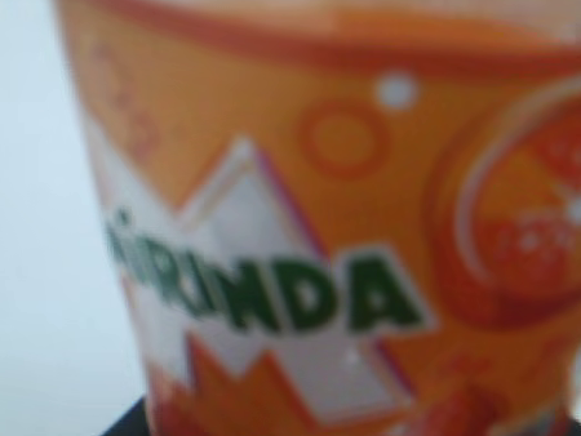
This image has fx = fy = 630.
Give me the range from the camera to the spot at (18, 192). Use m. 0.293
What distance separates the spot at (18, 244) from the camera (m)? 0.269
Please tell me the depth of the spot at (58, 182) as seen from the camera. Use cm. 29.9
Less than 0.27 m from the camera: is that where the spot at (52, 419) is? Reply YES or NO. YES
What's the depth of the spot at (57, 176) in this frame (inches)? 11.9
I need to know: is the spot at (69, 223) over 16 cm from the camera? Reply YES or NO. YES
